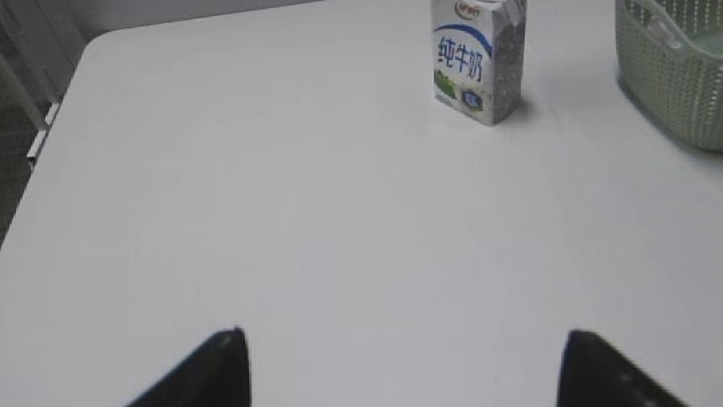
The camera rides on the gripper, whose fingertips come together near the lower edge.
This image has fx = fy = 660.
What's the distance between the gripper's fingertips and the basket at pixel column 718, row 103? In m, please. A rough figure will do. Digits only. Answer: 0.37
